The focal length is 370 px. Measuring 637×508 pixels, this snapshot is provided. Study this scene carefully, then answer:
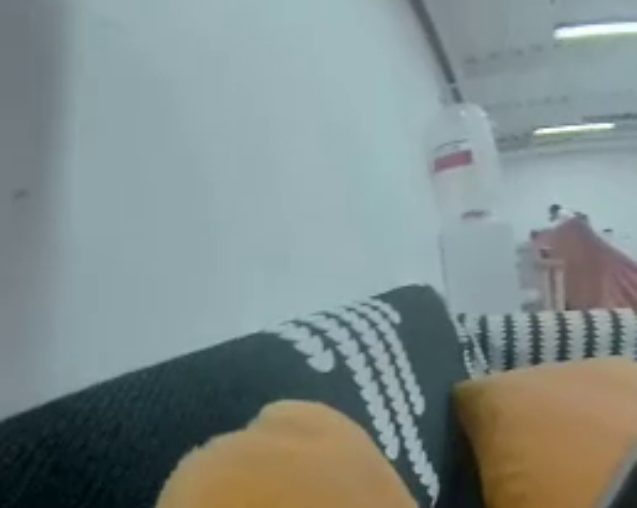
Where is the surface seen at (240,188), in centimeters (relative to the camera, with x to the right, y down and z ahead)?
(-7.8, -6.9, 39.4)

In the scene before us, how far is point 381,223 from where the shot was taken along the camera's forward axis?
0.82 meters

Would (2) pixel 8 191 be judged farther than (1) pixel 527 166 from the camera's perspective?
No

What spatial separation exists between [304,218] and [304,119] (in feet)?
0.56

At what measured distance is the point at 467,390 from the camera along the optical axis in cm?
59.8

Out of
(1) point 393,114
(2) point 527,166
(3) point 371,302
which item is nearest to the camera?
(3) point 371,302

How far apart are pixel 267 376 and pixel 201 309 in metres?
0.08

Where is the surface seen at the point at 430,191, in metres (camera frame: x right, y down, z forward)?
(0.441, -0.259, 1.546)

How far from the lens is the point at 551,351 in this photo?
2.756ft

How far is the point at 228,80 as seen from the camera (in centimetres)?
42.3

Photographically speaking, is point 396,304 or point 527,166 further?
point 527,166

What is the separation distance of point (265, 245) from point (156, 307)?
168 mm

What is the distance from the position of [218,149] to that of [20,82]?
0.19 m

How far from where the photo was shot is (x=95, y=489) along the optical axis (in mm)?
135

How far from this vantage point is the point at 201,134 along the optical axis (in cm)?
35.7

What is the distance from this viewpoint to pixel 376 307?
56.8 cm

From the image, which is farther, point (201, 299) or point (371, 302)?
point (371, 302)

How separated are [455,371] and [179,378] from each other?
66.6 centimetres

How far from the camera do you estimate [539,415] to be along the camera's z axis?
15.72 inches

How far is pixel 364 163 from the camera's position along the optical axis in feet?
2.61

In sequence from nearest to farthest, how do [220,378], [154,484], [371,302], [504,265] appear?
[154,484] < [220,378] < [371,302] < [504,265]

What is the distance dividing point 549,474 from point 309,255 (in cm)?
37.2

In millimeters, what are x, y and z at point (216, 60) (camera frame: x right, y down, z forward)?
(-104, -217, 411)
